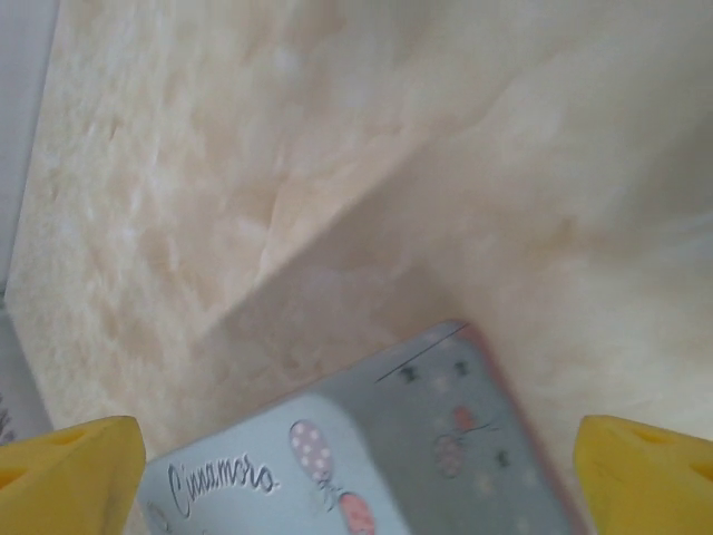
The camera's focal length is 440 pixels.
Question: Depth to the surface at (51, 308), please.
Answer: ~50.6 cm

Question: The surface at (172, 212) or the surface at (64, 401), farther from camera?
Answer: the surface at (64, 401)

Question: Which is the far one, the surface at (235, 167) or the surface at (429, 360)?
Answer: the surface at (235, 167)

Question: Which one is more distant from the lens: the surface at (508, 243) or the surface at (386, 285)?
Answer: the surface at (386, 285)

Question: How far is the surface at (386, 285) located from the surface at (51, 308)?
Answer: ~48.9 cm

